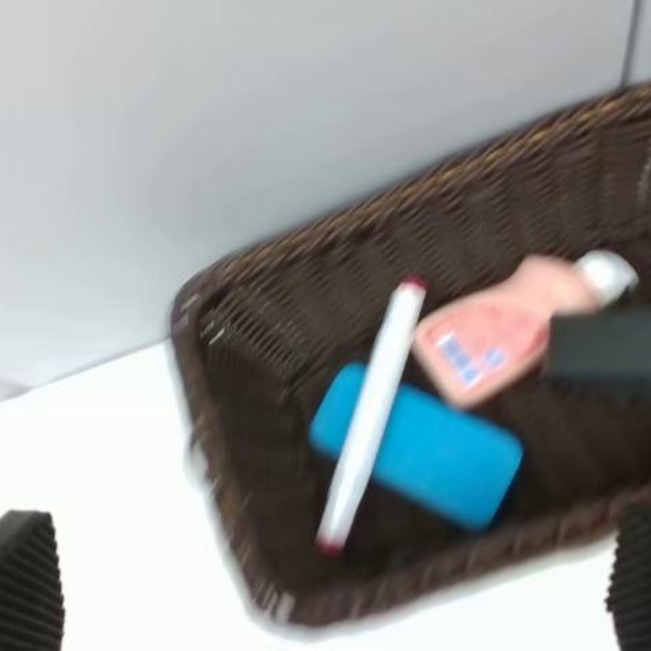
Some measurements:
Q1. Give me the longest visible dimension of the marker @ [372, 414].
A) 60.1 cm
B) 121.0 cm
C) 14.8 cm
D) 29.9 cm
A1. C

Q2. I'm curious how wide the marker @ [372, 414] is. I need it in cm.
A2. 1.9 cm

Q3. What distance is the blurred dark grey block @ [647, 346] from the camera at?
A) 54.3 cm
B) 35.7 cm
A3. B

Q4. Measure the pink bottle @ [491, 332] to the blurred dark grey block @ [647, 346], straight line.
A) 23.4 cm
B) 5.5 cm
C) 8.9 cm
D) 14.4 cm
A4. C

